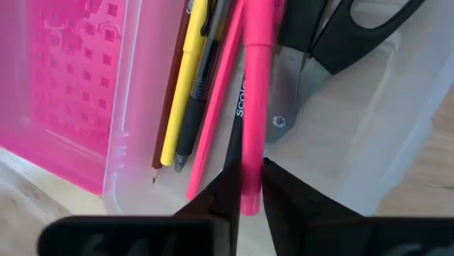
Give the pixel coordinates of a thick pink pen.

(253, 84)

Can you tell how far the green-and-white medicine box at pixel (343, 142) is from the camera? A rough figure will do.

The camera can't see the green-and-white medicine box from here.

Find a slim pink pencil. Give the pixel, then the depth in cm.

(220, 99), 13 centimeters

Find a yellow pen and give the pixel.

(186, 84)

